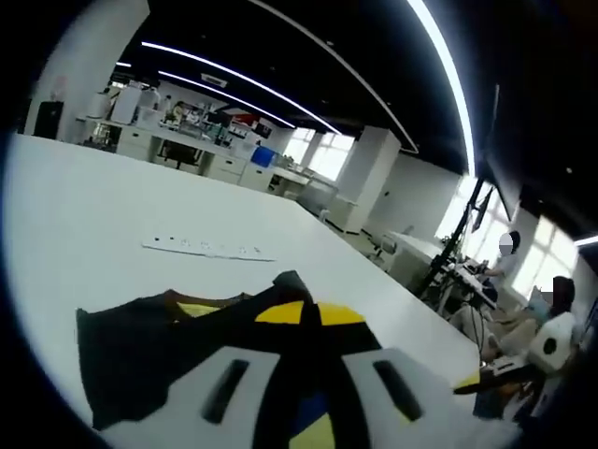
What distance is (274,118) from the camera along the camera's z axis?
6235 mm

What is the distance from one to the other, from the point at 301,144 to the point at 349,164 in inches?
91.65

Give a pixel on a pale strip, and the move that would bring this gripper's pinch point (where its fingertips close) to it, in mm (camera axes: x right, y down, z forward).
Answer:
[206,249], offset (-202, 8, 230)

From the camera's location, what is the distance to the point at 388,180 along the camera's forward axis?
16.912 feet

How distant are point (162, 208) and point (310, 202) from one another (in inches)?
91.39

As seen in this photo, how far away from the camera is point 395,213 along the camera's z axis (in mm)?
4885

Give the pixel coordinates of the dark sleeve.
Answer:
[140,346]

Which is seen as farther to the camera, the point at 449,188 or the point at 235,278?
the point at 449,188

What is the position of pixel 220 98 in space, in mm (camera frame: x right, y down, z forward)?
(-2925, -4064, 5236)

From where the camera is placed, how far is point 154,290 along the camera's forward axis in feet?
0.650

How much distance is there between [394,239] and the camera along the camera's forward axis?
2106mm

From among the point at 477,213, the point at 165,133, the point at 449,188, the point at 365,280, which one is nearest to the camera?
the point at 365,280

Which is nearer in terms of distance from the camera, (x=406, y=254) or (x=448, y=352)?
(x=448, y=352)

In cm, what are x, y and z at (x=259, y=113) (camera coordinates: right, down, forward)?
(-171.6, -372.8, 606.5)

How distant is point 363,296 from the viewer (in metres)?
0.454

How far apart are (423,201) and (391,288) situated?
473.4 centimetres

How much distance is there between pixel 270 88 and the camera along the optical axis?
4.324 metres

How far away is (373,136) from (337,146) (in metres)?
1.710
